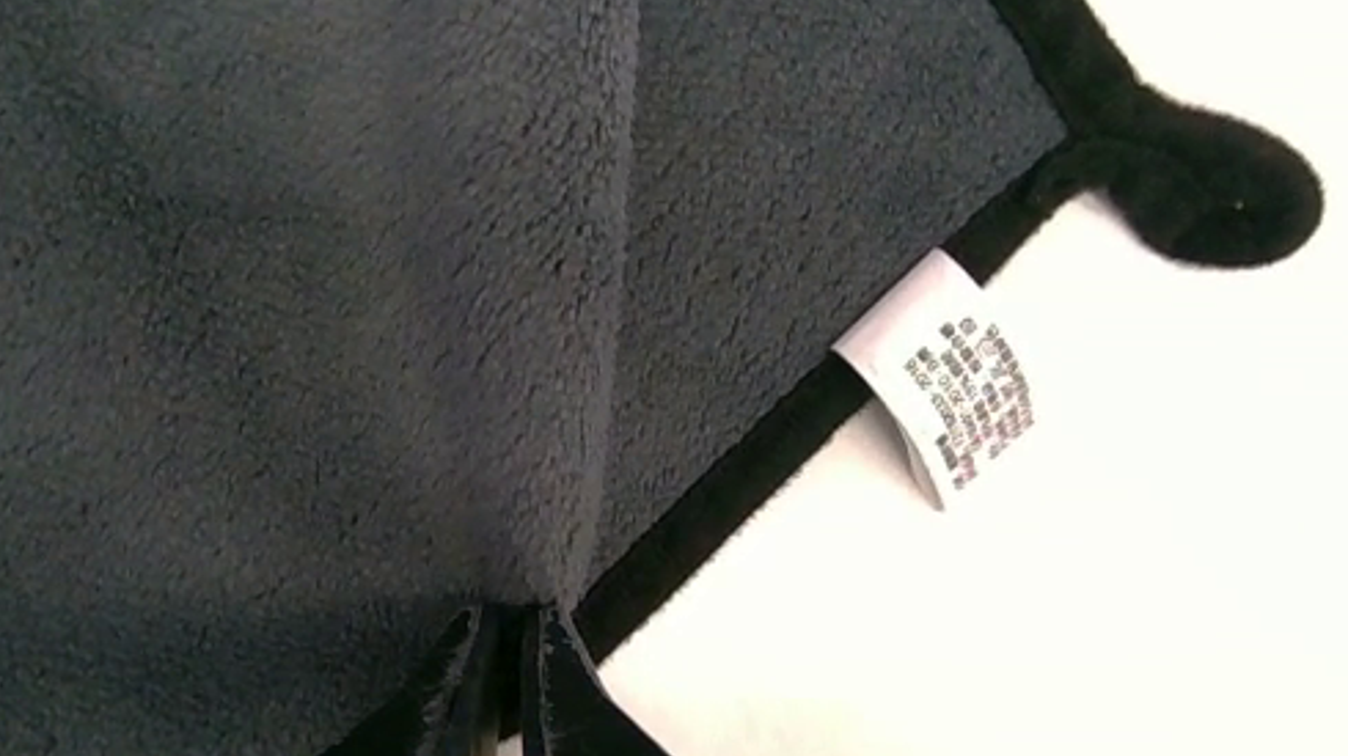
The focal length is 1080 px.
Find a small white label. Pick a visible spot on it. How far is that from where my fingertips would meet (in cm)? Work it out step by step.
Where the fingertips would meet: pixel (514, 620), depth ~ 14.8 cm
Small white label: pixel (947, 405), depth ~ 16.0 cm
Forward = object depth - fingertip depth = 16.0 - 14.8 = 1.2 cm
Right of the fingertips ~ 6.4 cm
Down from the fingertips ~ -3.0 cm
Total distance = sqrt(forward**2 + right**2 + down**2) = sqrt(1.2**2 + 6.4**2 + (-3.0)**2) = 7.2 cm
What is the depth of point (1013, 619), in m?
0.173
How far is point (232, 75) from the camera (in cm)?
13.1
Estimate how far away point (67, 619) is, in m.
0.138
